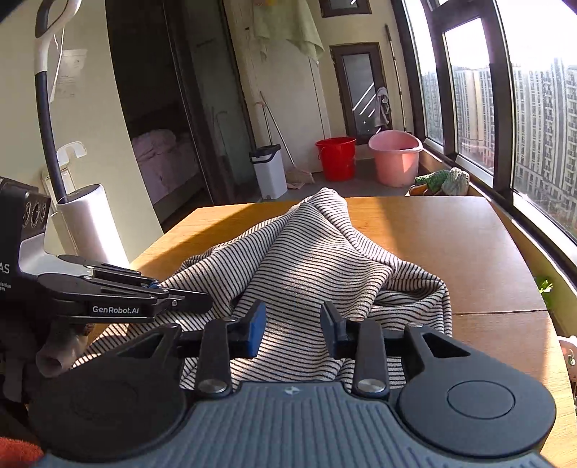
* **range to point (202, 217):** 0.54 m
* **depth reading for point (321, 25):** 1.80 m
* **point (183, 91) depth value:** 1.32 m
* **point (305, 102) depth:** 2.14 m
